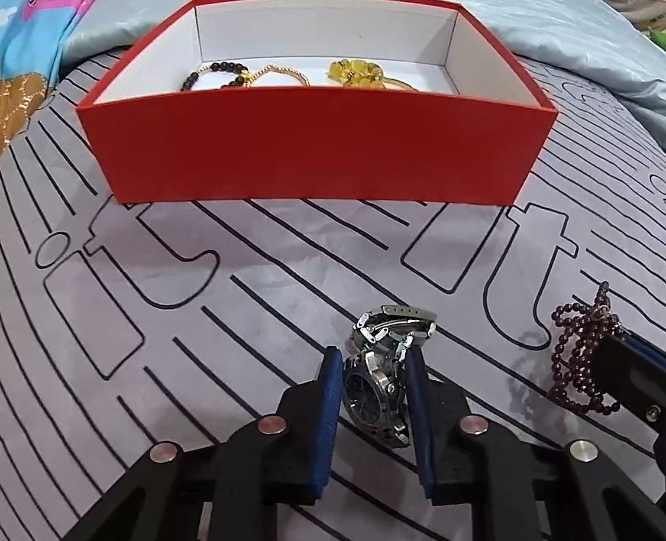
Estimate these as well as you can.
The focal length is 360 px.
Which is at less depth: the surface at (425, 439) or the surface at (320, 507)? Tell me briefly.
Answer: The surface at (425, 439).
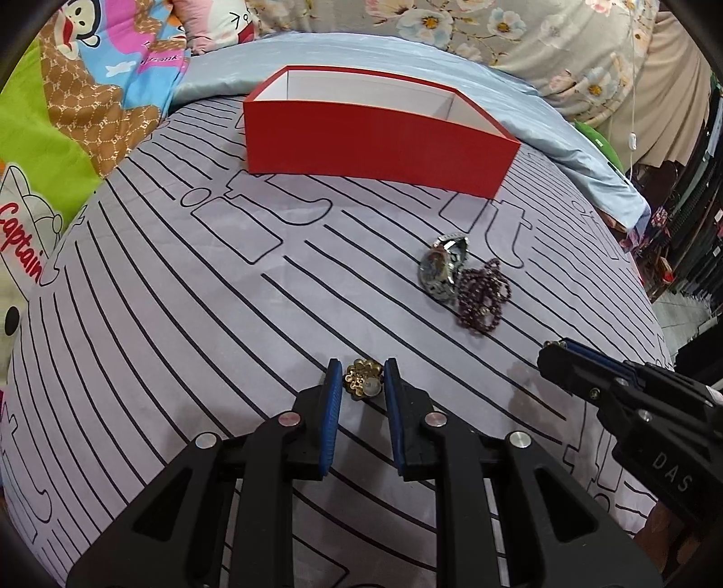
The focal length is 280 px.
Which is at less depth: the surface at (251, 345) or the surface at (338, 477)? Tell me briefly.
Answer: The surface at (338, 477).
